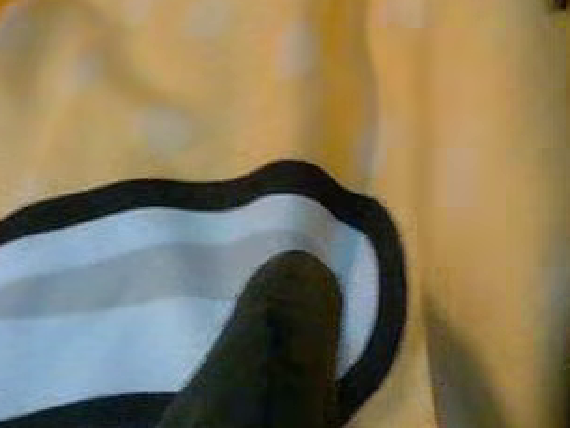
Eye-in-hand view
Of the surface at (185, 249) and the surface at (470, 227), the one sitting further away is the surface at (185, 249).
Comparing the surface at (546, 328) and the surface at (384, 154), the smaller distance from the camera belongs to the surface at (546, 328).
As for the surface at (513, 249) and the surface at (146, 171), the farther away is the surface at (146, 171).
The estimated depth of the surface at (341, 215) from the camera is 4.7 inches.
